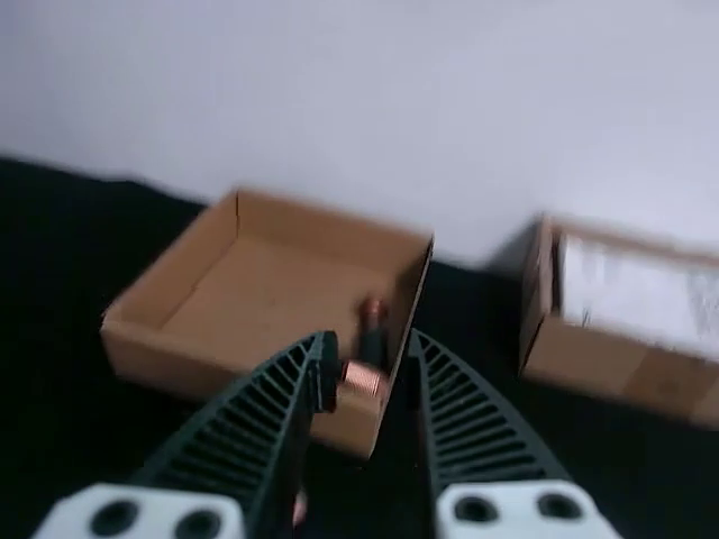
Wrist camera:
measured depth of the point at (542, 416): 0.293 m.
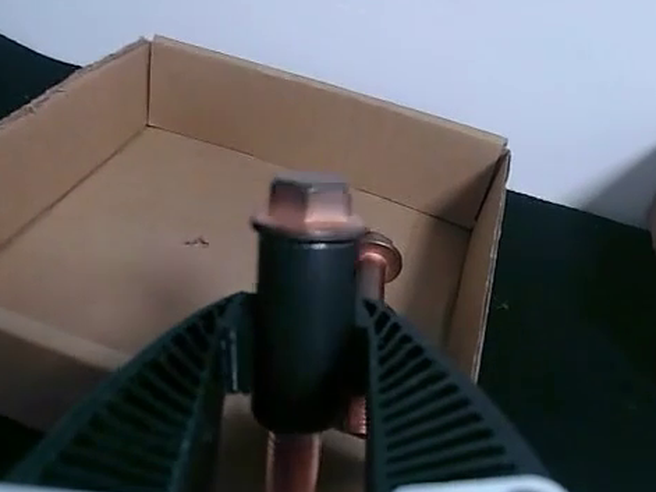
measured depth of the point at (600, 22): 0.238 m.
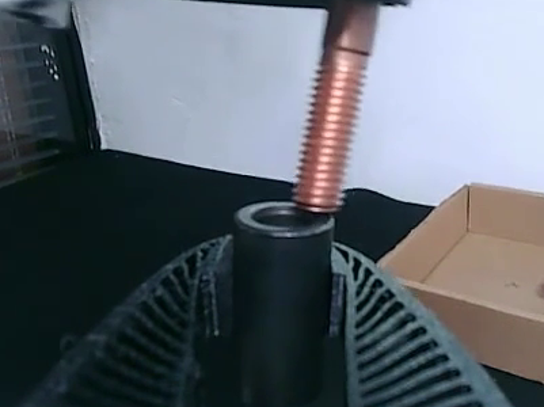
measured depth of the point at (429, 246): 0.420 m.
